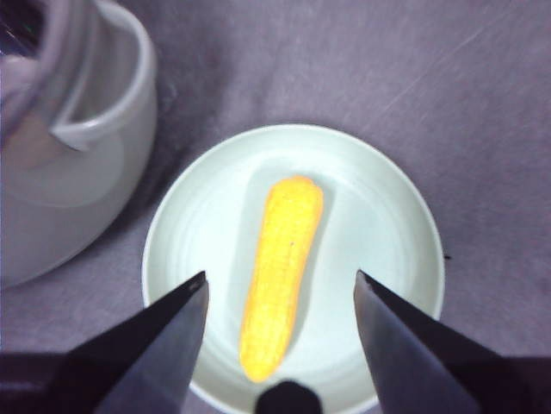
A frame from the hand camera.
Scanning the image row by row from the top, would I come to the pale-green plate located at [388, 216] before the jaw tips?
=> Yes.
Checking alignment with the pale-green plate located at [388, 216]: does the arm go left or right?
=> Looks like right.
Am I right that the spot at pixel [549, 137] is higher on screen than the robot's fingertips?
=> Yes.
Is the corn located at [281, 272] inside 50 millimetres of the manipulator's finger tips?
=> No.
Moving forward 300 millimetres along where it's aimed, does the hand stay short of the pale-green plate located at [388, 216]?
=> No.
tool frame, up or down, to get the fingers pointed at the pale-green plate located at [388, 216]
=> Move the gripper down.
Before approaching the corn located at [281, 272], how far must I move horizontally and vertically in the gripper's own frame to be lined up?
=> It's 1 millimetre to the left and 54 millimetres down.
